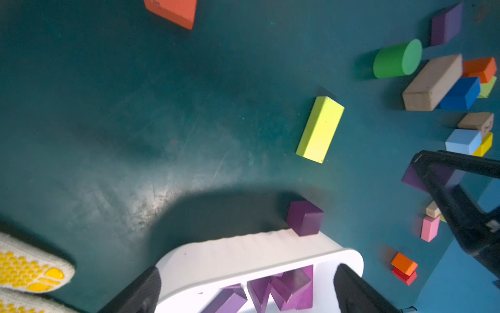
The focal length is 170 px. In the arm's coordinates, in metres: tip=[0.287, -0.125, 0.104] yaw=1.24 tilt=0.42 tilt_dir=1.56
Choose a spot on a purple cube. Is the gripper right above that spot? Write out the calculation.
Purple cube: at (304, 218)
Spot straight below the gripper: (210, 193)
Error right in the picture ≈ 0.097 m
Error up in the picture ≈ -0.035 m
Picture right, in the arm's axes = (cos(yaw), sin(yaw)) = (cos(1.24), sin(1.24)) = (0.325, 0.946)
Picture up, in the arm's axes = (-sin(yaw), cos(yaw)) = (-0.946, 0.325)
Move = error right * picture right + error up * picture up = 0.097 * (0.325, 0.946) + (-0.035) * (-0.946, 0.325) = (0.065, 0.080) m
Target = tip + move = (0.287, -0.125) + (0.065, 0.080) = (0.352, -0.045) m
Length of the move = sqrt(0.065^2 + 0.080^2) = 0.103 m
Lined up (within 0.02 m)? 0.103 >= 0.02, so no
